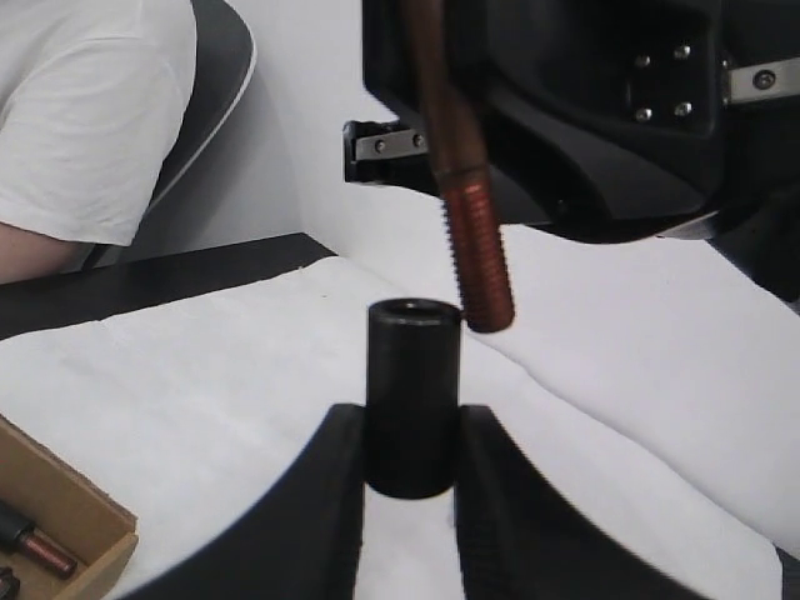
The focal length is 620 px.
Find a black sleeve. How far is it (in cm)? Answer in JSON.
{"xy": [411, 368], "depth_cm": 10.6}
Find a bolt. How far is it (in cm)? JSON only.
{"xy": [475, 255], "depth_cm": 10.3}
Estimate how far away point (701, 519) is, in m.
0.62
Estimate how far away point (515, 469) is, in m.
0.09
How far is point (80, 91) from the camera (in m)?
0.54
